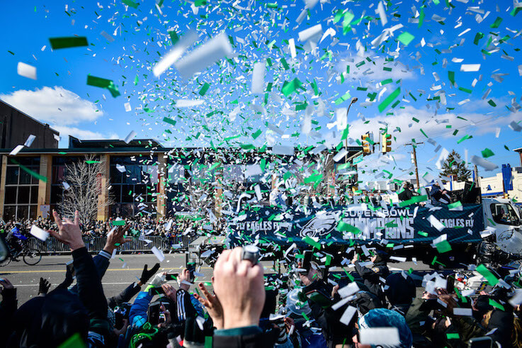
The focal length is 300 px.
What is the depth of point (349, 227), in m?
3.835
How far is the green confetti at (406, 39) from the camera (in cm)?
316.0
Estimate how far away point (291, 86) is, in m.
3.193
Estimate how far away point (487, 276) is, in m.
3.080
